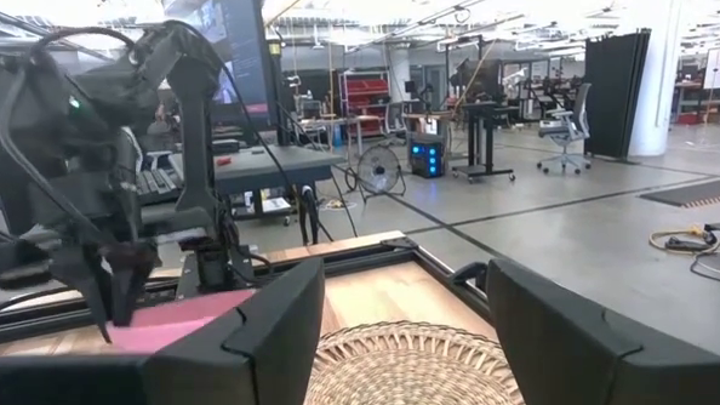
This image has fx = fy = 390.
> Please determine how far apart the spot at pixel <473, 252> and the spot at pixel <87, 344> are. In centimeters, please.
approx. 262.4 centimeters
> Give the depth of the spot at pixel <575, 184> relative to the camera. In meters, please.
approx. 4.397 meters
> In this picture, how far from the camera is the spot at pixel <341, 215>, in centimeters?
approx. 395.2 centimeters
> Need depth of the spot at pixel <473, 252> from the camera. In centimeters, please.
approx. 289.0 centimeters
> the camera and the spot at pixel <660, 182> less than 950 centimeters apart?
yes
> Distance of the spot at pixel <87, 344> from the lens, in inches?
approx. 22.9 inches
